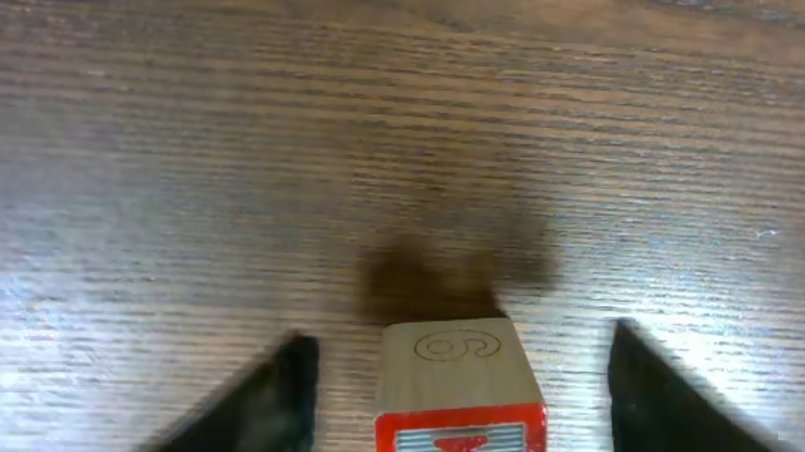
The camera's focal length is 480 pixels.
Q: How far would my fingertips travel in a straight line to get to the red-printed cube at <459, 378> (cm)?
A: 0.7 centimeters.
